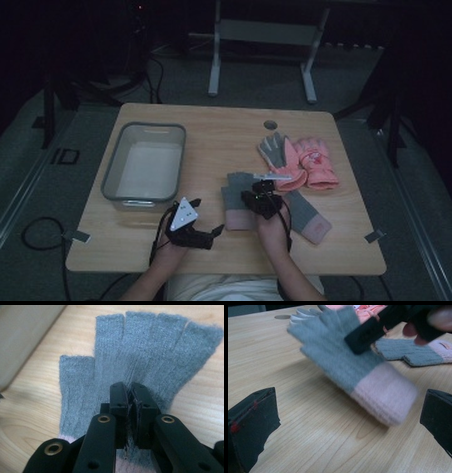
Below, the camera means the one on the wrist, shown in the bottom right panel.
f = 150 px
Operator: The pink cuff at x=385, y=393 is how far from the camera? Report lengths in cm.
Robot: 15.4 cm
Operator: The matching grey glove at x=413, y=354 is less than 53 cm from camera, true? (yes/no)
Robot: yes
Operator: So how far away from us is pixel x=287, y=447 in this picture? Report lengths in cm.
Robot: 13.1 cm
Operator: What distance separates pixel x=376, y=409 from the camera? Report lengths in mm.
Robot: 146 mm
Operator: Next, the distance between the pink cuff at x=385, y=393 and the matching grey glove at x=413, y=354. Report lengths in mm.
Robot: 161 mm
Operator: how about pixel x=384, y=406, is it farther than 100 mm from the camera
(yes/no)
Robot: yes
